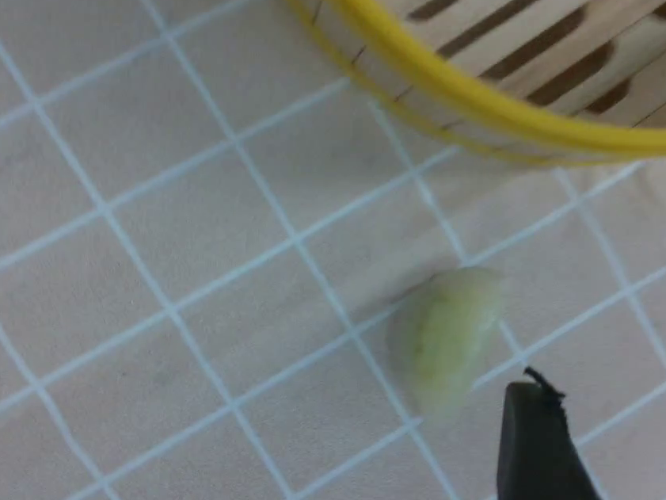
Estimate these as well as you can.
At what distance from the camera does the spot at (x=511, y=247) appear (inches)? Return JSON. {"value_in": 9.8}
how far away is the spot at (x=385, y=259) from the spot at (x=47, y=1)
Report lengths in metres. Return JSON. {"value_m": 0.134}
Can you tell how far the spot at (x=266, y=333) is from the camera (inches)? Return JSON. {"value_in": 9.5}
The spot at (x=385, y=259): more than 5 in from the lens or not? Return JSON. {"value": true}
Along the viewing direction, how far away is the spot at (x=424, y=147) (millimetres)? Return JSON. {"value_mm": 245}
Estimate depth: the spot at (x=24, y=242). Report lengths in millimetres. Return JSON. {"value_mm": 232}
